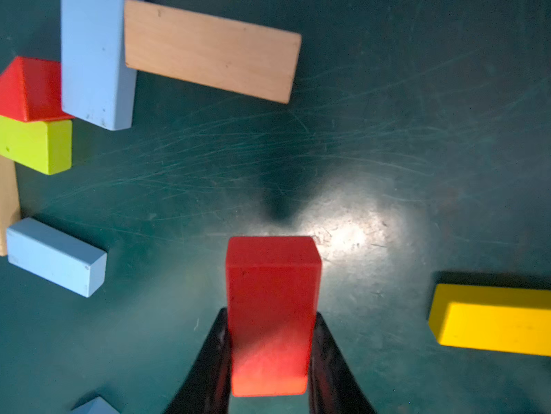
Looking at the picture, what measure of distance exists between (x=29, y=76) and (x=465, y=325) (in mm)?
243

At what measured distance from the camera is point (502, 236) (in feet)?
0.42

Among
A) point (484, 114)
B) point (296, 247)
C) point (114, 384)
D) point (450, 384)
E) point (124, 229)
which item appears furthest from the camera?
point (114, 384)

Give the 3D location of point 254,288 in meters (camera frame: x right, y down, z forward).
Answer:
(-0.007, 0.024, 0.074)

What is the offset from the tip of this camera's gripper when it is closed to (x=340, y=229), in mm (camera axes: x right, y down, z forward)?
(39, -37, 39)

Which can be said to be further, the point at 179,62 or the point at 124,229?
the point at 124,229

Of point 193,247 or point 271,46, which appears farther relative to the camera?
point 193,247

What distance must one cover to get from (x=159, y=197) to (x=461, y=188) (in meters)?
0.16

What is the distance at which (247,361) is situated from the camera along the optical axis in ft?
0.28

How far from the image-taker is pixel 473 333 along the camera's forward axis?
0.13 m

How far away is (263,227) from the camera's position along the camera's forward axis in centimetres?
13.7

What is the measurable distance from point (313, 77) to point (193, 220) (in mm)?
98

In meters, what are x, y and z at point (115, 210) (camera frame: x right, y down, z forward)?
(-0.102, 0.002, 0.140)

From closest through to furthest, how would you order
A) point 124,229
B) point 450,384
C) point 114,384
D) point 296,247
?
point 296,247 → point 124,229 → point 450,384 → point 114,384

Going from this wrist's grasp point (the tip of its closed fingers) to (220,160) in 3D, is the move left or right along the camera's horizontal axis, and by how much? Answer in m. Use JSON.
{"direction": "left", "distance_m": 0.028}

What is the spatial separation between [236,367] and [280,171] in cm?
8.5

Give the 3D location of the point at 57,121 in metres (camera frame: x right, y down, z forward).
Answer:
(-0.120, -0.043, 0.116)

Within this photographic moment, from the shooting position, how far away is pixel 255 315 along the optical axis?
0.08 m

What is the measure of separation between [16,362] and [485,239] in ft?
1.24

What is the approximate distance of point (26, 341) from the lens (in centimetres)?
19.0

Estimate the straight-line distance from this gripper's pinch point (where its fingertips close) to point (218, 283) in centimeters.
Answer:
6.7

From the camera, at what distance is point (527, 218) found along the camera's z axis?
124mm

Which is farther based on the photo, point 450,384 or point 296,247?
point 450,384

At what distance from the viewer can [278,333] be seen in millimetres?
81

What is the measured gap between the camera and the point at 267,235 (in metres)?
0.14

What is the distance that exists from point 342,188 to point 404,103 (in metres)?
0.04

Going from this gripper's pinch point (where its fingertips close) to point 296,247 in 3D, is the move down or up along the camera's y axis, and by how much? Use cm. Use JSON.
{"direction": "up", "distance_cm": 3.6}
